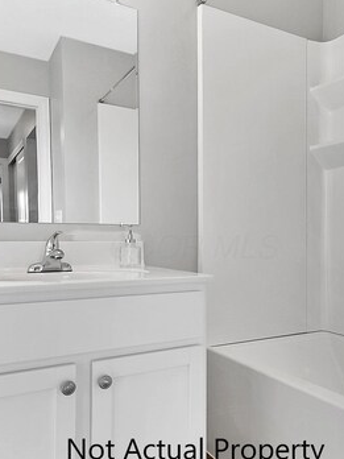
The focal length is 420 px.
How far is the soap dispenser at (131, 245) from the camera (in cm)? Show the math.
Edges: (131, 227), (131, 268)
Real span ≈ 16.4 cm
Span in the image = 268 - 227 = 41 px
Distance = focal length * real span / span in the image = 420 * 16.4 / 41 = 168.0 cm
